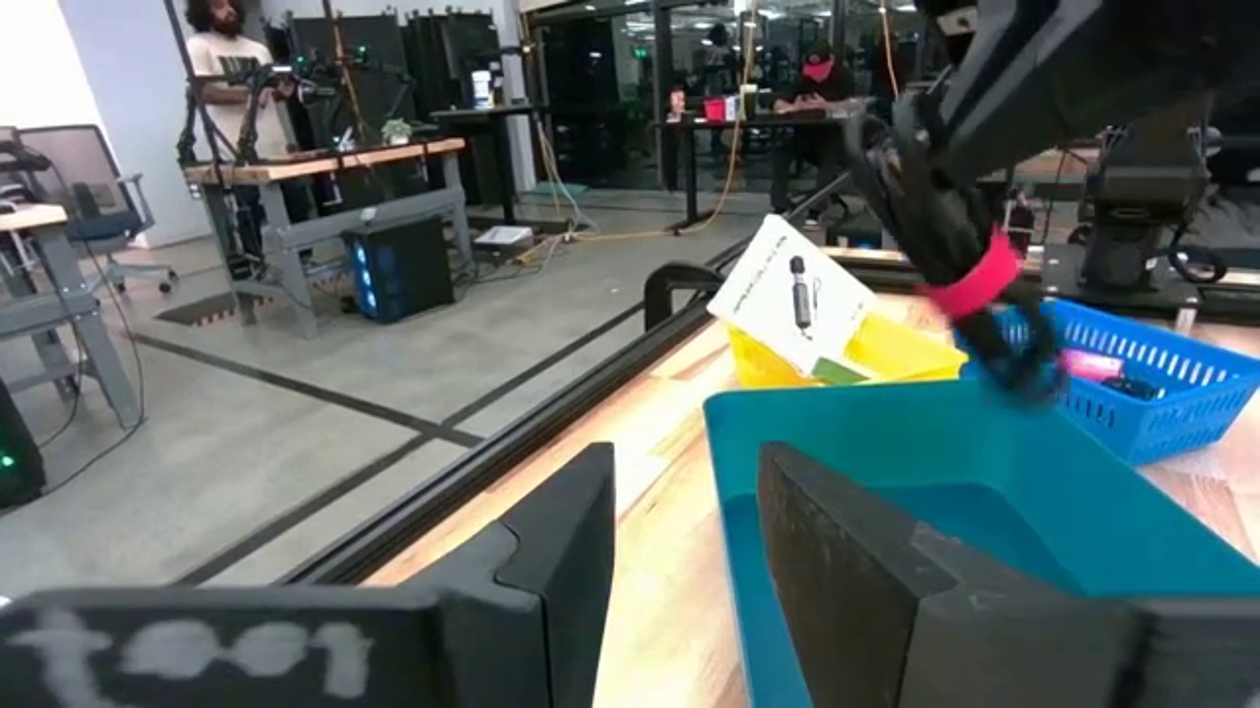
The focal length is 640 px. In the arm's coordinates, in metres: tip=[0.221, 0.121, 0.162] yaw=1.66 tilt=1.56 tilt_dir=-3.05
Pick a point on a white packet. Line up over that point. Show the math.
White packet: pixel (792, 295)
Spot straight below the gripper: below the image
Gap right in the image: about 0.103 m
Gap up in the image: about 0.375 m
Image right, in the arm's axes = (cos(yaw), sin(yaw)) = (cos(1.66), sin(1.66)) = (-0.089, 0.996)
Image up, in the arm's axes = (-sin(yaw), cos(yaw)) = (-0.996, -0.089)
Move = gap right * image right + gap up * image up = 0.103 * (-0.089, 0.996) + 0.375 * (-0.996, -0.089) = (-0.383, 0.069) m
Target = tip + move = (0.221, 0.121) + (-0.383, 0.069) = (-0.162, 0.190) m
Length of the move = sqrt((-0.383)^2 + 0.069^2) = 0.389 m
Already lined up (within 0.02 m)? 0.389 >= 0.02, so no
